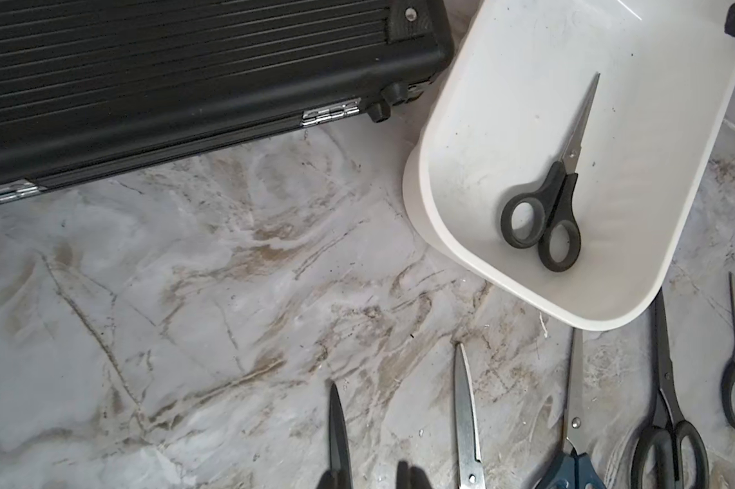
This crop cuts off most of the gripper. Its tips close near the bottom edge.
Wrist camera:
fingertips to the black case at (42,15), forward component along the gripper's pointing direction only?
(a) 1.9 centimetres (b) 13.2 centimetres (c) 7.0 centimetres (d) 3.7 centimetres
b

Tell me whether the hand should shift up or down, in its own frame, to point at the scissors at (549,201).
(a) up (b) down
b

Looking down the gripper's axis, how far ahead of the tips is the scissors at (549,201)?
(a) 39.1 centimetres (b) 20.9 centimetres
b

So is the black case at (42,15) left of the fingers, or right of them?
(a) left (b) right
a

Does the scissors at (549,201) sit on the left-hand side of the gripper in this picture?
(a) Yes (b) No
b

